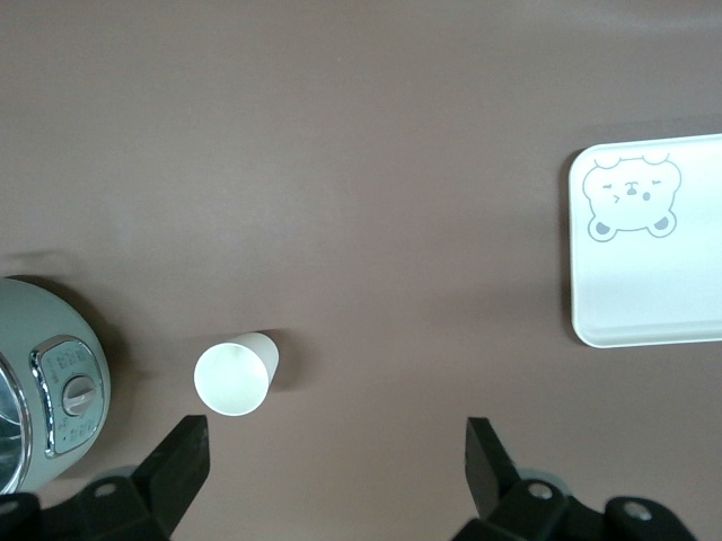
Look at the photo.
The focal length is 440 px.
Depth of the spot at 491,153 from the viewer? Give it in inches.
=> around 18.7 inches
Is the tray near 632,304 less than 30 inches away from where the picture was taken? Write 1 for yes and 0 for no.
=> 1
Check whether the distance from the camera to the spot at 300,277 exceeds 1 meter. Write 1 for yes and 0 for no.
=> 0
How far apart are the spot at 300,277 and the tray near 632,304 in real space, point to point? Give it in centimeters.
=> around 37.3 centimeters
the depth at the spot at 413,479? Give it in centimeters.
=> around 52.9 centimeters
